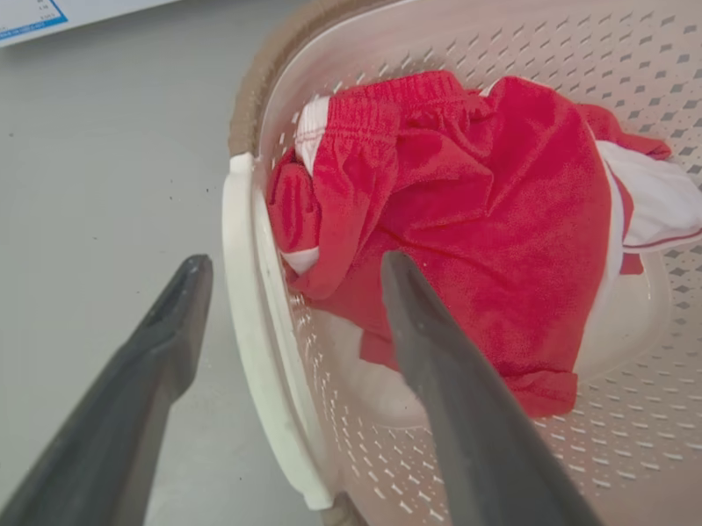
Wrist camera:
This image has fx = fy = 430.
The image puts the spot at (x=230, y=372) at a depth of 30.9 centimetres.
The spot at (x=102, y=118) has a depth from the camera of 32.3 centimetres.
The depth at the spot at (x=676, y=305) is 32.2 centimetres.
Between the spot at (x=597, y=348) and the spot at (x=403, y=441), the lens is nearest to the spot at (x=403, y=441).
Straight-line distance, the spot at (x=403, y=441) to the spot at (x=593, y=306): 14.4 centimetres.
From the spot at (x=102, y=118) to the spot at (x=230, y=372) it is 22.7 centimetres.
